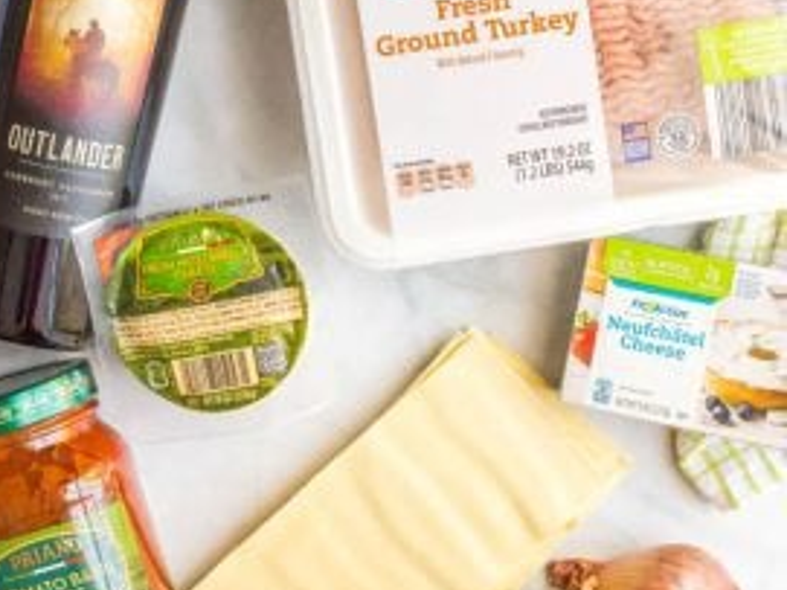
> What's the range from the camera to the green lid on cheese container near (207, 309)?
95.2 cm from the camera.
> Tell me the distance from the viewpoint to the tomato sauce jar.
Roughly 92.3 cm from the viewpoint.
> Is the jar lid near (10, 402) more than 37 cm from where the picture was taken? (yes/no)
Yes.
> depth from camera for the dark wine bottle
It's roughly 90.3 cm from the lens.
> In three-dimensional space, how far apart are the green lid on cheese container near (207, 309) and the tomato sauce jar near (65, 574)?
Around 11.9 cm.
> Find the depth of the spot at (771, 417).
Estimated at 97.2 cm.
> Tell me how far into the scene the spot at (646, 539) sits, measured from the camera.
Maybe 100.0 cm.
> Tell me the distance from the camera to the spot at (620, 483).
99.7 cm from the camera.
